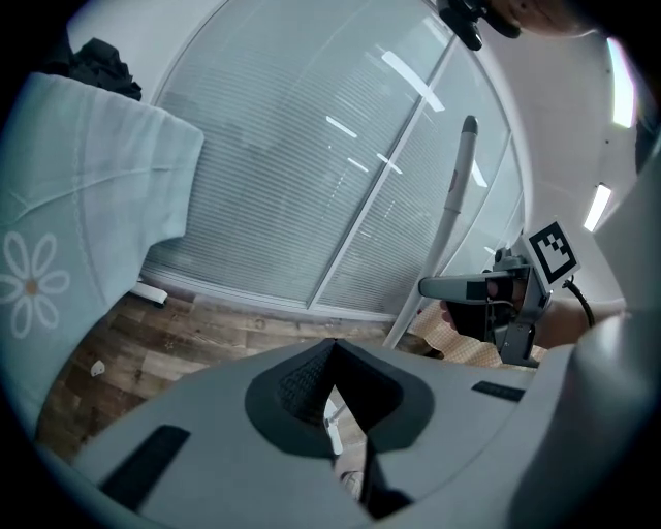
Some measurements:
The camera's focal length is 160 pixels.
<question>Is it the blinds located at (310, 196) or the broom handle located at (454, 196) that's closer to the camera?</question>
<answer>The broom handle.</answer>
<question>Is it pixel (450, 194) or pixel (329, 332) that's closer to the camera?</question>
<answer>Pixel (450, 194).</answer>
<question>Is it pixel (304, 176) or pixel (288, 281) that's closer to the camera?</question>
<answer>Pixel (304, 176).</answer>
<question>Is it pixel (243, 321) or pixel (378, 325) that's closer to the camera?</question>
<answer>Pixel (243, 321).</answer>
